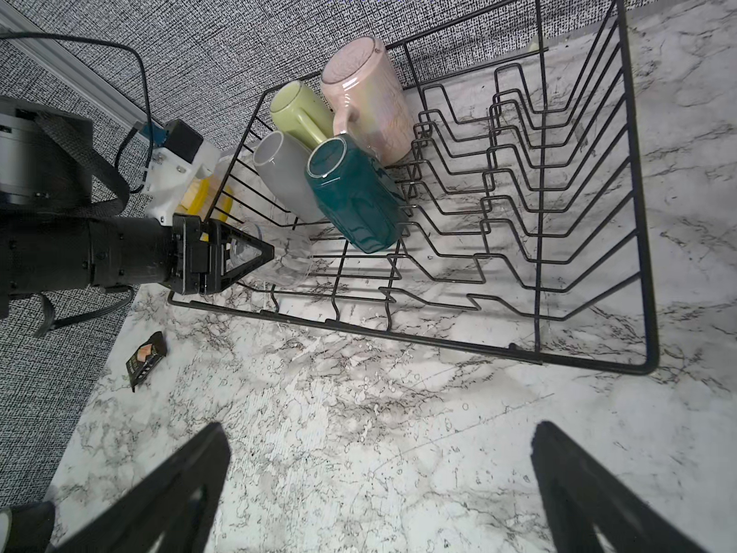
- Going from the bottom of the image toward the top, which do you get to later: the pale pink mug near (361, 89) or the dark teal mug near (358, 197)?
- the pale pink mug
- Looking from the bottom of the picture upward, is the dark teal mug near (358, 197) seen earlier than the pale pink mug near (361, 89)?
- yes
